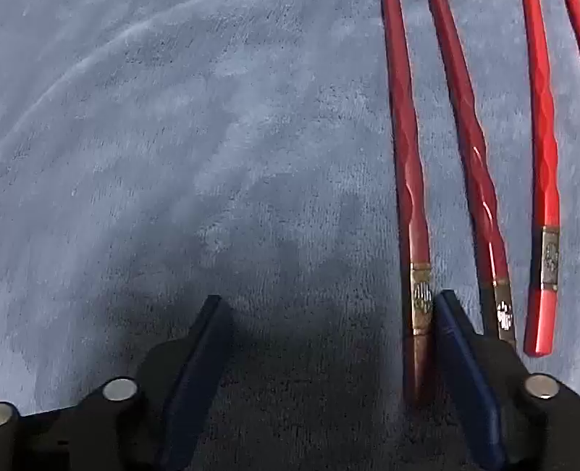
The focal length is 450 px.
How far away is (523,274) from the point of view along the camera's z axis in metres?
0.121

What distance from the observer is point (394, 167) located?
0.132 m

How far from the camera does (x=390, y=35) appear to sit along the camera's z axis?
0.140 metres

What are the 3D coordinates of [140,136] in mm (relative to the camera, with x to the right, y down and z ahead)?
(-49, -31, 138)

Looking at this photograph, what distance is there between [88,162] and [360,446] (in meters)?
0.121

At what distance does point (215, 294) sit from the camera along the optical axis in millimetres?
126

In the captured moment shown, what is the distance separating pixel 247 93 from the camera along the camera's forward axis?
13.9 centimetres

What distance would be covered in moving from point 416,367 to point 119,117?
12.2cm

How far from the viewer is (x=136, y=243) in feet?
0.427

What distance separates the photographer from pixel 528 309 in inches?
4.68

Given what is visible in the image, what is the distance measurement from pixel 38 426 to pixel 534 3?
0.207m

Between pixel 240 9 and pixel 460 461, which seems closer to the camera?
pixel 460 461

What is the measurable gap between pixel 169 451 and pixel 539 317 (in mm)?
106

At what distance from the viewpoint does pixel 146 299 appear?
12.6 centimetres

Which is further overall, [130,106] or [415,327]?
[130,106]

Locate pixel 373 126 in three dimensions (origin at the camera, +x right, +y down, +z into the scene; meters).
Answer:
(0.026, -0.034, 0.135)

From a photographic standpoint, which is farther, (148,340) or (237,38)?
(237,38)

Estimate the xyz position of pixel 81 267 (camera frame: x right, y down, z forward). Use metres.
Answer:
(-0.066, 0.011, 0.130)

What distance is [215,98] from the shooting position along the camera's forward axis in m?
0.139

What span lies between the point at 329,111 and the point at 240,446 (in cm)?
10.4

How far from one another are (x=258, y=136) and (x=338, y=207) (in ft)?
0.109
